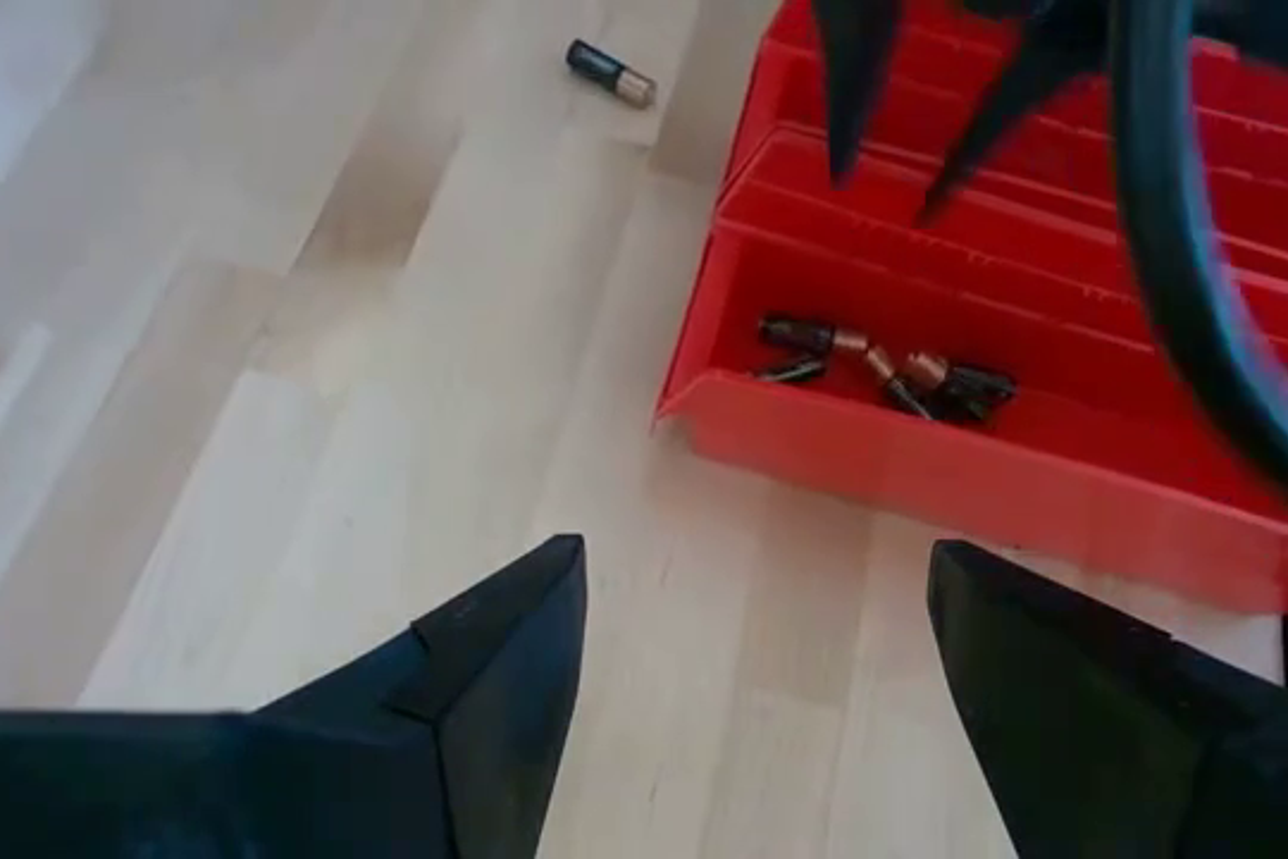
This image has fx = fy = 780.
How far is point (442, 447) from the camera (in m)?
0.329
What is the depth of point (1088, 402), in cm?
36.2
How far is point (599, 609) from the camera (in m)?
0.312
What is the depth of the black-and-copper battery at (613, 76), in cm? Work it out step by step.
Real size ≈ 5.1 cm
Opposite edges: (567, 49), (654, 100)
Size in pixels = √((654 − 567)² + (100 − 49)²) = 101 px
Distance = focal length × real size / size in pixels = 780 × 5.1 / 101 = 39.4 cm
